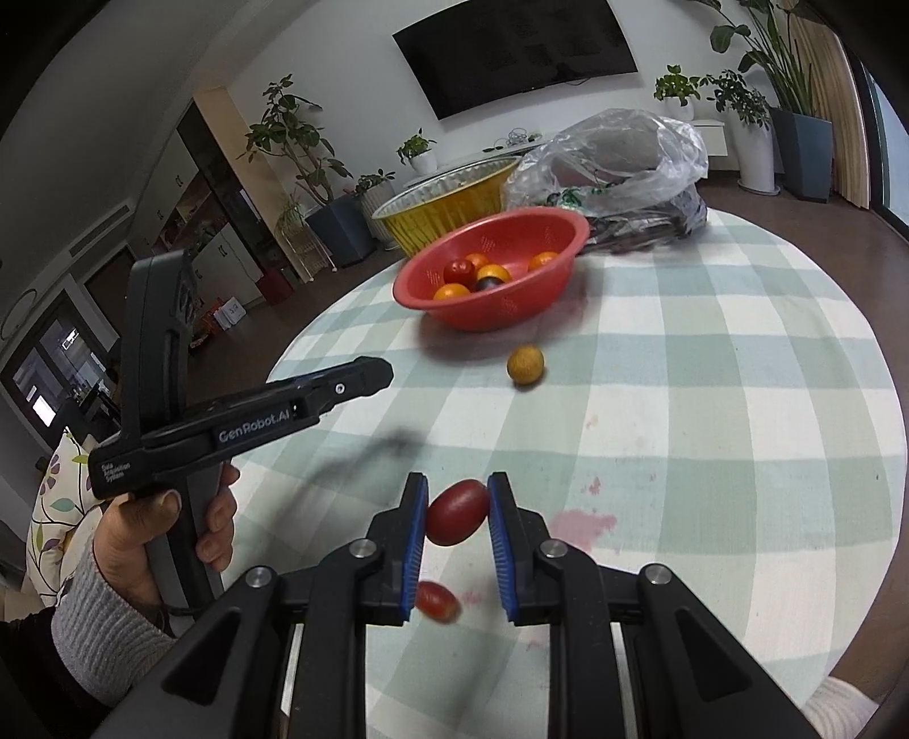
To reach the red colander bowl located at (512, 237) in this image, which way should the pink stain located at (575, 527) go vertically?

Up

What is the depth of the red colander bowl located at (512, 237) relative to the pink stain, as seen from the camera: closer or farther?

Farther

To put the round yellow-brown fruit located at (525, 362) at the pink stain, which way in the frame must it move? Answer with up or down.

Down

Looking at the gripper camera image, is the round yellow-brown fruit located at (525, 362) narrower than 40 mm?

Yes

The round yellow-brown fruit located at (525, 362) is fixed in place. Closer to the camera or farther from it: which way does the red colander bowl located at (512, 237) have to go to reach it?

Closer

